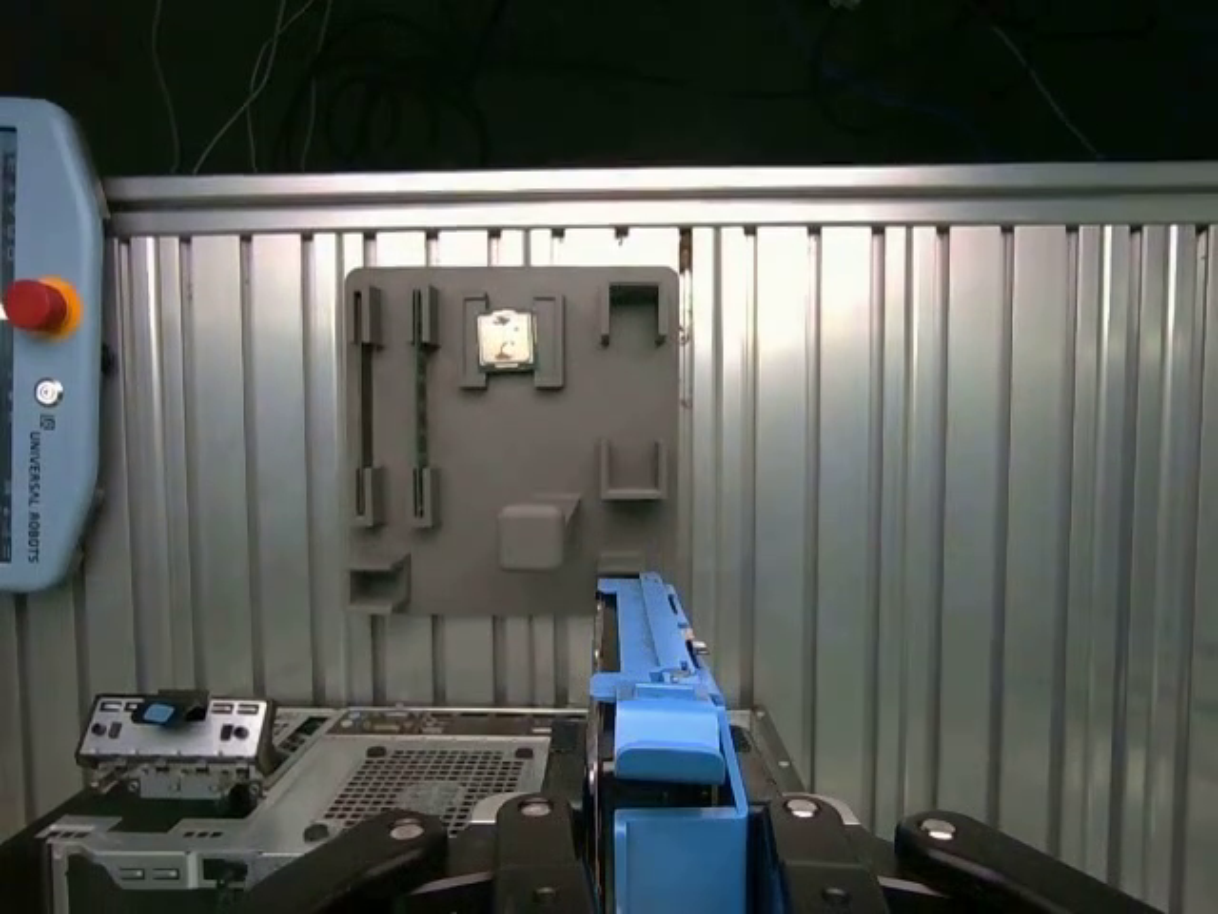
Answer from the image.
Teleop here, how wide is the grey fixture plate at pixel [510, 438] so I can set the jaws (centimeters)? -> It measures about 20.6 cm.
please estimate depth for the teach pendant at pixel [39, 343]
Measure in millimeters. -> 445 mm.
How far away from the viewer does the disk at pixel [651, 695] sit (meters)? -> It's 0.135 m away.
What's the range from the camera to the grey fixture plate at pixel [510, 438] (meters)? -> Approximately 0.468 m.
